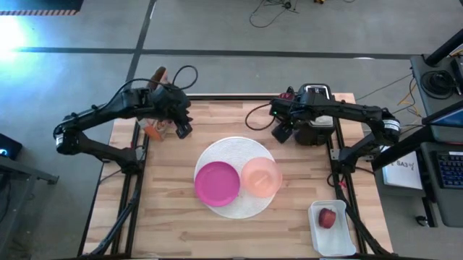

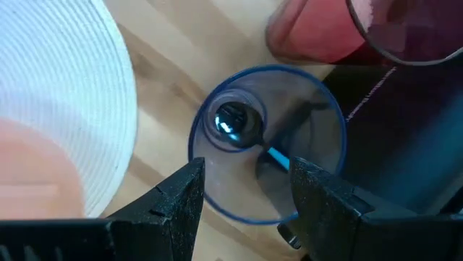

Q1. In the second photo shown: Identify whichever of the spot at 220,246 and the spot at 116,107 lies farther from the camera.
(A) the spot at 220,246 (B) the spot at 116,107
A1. A

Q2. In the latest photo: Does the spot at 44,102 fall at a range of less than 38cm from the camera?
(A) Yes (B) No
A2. A

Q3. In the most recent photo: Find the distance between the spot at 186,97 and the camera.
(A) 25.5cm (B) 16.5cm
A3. A

